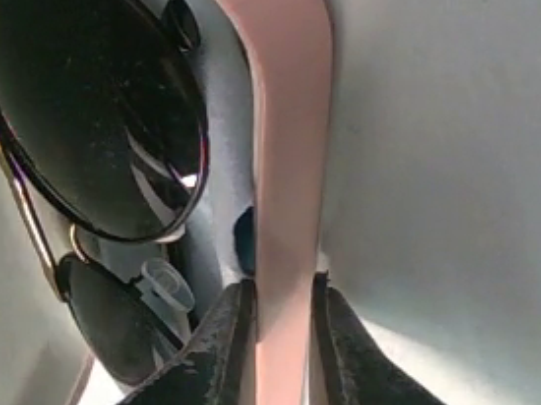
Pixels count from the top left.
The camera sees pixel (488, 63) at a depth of 9.3 cm.
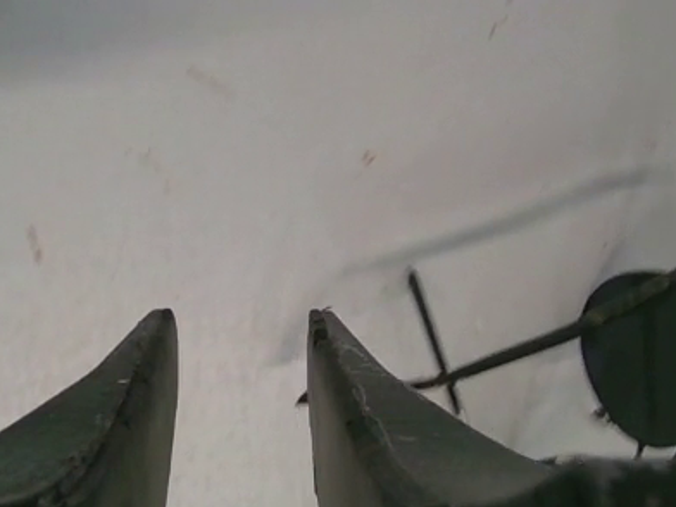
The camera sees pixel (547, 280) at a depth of 29.0 cm.
